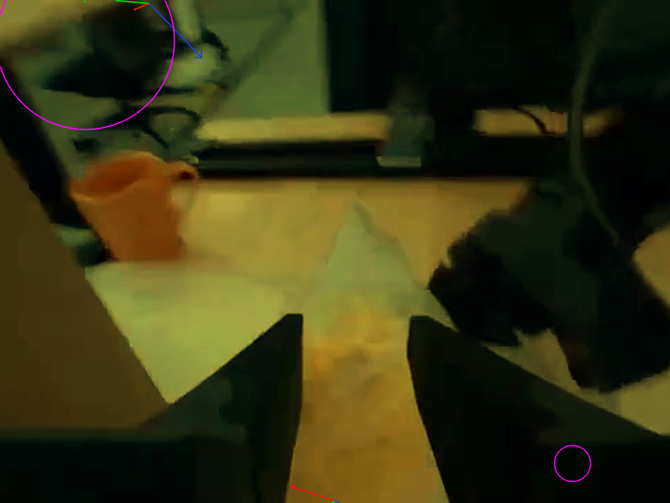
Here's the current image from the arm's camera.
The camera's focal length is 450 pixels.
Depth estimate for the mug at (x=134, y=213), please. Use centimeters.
Around 43.3 cm.

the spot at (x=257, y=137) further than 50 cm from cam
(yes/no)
Yes.

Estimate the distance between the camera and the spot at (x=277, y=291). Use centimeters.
Around 40.1 cm.

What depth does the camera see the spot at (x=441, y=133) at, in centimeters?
Around 53.5 cm.

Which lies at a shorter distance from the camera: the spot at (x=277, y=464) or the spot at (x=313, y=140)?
The spot at (x=277, y=464).

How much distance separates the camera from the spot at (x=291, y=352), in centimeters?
Around 8.4 cm.

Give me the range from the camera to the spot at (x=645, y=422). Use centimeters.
Around 29.6 cm.

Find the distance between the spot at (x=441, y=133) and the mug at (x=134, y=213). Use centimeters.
Around 35.1 cm.

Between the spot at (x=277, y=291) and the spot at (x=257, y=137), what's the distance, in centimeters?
Around 28.7 cm.

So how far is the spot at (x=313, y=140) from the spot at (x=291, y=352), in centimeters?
Around 52.6 cm.

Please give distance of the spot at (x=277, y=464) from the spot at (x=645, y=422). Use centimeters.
Around 31.4 cm.

